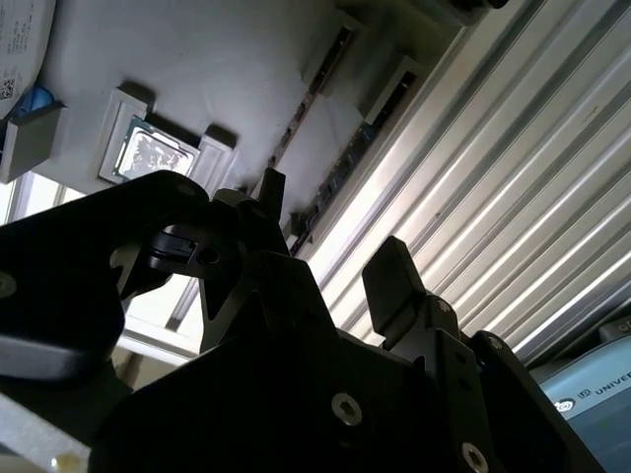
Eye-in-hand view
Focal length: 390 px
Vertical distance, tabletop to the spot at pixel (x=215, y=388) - 17 centimetres
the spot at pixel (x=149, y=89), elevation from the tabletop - 0 centimetres
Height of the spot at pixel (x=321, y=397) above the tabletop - 18 centimetres
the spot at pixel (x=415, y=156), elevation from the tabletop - 0 centimetres
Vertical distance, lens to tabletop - 22 centimetres
